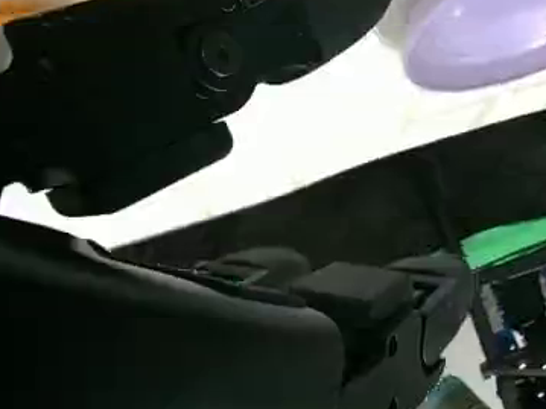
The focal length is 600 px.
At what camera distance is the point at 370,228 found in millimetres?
827

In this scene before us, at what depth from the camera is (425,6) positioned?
0.27 metres

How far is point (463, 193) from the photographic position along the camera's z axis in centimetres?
87.6

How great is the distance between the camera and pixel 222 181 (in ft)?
1.59

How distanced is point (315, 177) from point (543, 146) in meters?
0.53

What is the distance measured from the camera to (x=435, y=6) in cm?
25.7

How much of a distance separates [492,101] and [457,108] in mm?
41

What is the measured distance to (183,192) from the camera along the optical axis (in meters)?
0.48

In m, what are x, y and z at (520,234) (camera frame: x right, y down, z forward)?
(0.399, 0.050, 0.922)

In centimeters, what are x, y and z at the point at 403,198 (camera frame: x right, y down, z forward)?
(18.9, -0.9, 84.4)

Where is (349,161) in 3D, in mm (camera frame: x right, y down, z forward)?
(69, -39, 533)

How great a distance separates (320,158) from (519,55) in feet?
0.60

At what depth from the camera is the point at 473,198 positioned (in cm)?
87.6

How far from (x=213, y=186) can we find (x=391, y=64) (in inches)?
7.31

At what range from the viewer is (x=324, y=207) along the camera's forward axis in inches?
32.28

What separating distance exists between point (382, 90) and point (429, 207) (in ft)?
1.58

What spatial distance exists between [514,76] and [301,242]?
17.96 inches

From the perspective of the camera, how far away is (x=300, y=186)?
0.56 meters
